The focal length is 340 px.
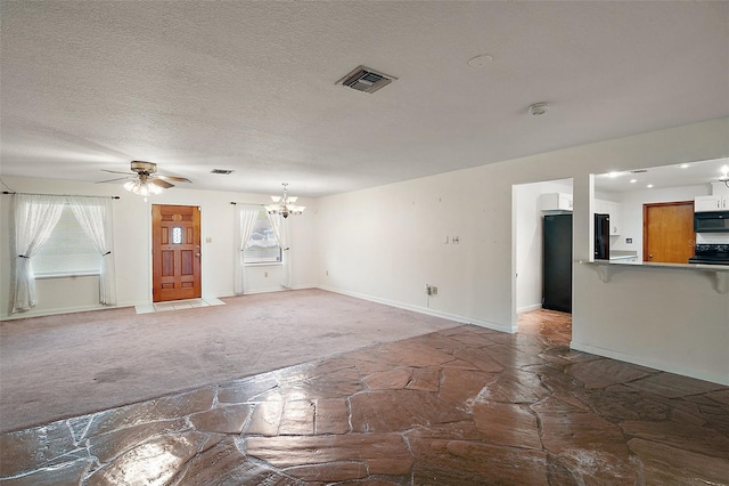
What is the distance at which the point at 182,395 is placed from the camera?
10.0ft

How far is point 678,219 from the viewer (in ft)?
22.8

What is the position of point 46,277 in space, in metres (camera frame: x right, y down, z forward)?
(-5.82, 0.63, 6.24)

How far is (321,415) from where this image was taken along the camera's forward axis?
2680mm

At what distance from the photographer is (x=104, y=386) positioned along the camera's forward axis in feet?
10.6

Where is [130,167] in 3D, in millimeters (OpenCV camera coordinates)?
(-3394, -1098, 4953)

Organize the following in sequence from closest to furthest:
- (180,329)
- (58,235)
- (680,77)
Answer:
(680,77) < (180,329) < (58,235)

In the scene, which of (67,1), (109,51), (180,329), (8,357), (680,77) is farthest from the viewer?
(180,329)

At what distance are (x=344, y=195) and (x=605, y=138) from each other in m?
5.58

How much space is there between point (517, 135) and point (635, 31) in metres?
1.85

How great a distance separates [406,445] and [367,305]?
4752mm

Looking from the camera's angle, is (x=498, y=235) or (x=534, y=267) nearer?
(x=498, y=235)

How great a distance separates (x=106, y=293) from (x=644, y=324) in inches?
340

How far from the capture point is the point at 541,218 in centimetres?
649

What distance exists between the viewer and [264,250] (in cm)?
882

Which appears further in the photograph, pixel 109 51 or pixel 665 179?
pixel 665 179

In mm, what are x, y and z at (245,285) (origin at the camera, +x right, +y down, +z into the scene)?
(-2927, 1050, 8398)

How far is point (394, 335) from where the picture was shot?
15.9ft

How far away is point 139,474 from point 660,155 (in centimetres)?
514

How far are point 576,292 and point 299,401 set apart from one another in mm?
3520

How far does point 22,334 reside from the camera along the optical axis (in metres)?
4.96

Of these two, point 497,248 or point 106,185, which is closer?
point 497,248

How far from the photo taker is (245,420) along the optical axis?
2637mm
